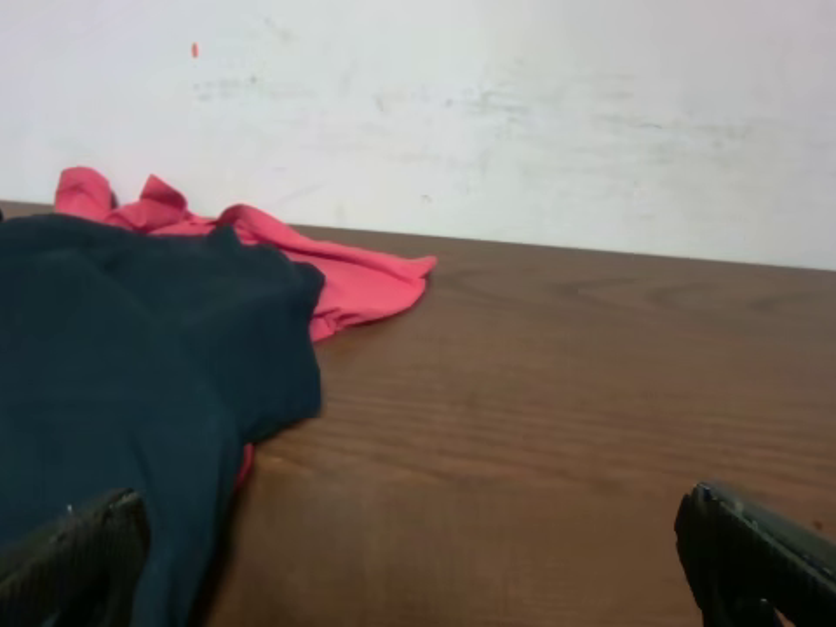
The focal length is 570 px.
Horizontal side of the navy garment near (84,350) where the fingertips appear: right
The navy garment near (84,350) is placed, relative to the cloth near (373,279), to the left in this shot.
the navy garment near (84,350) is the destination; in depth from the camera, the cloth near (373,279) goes closer
